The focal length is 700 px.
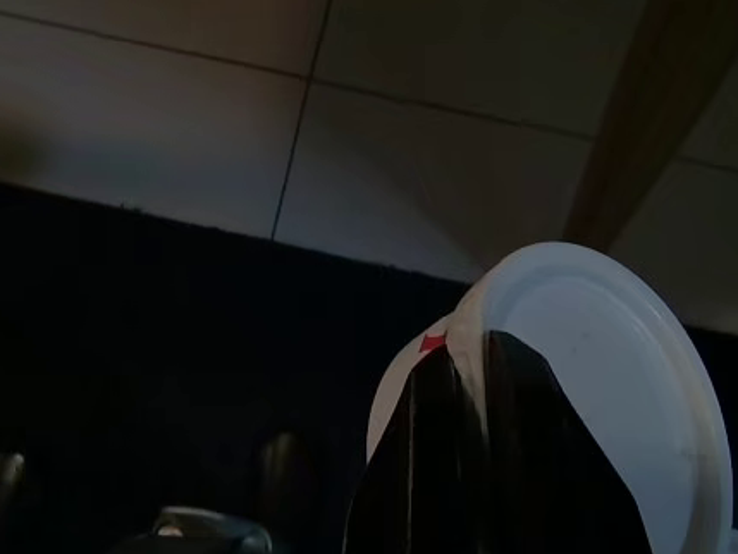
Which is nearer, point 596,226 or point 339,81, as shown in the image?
point 596,226

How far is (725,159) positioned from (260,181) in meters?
0.506

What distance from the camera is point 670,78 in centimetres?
33.7

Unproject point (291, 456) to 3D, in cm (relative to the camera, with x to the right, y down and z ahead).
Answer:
(-7.2, 16.9, 68.3)

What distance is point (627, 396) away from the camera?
0.149 meters

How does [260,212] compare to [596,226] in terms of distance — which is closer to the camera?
[596,226]

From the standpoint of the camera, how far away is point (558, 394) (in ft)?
0.282

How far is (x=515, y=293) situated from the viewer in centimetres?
13.9

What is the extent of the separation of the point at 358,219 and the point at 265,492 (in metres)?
0.278

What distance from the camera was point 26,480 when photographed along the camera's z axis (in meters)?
0.668

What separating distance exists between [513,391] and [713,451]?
85 mm

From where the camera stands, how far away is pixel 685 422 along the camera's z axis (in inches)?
5.90

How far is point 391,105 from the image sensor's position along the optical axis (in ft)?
2.452

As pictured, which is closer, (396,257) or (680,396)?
(680,396)

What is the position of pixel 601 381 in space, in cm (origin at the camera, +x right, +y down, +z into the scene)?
(4.9, 2.2, 14.8)

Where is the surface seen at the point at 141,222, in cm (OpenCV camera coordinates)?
(-22.7, -5.5, 71.5)

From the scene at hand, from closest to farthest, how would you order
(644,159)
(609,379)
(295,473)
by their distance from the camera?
1. (609,379)
2. (644,159)
3. (295,473)

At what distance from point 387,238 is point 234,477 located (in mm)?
273

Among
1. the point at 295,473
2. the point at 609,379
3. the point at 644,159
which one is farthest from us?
the point at 295,473

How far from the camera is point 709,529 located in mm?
143

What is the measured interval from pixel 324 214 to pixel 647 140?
15.78 inches

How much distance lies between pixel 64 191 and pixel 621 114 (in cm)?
55.5

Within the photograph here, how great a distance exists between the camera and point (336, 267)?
28.27 inches
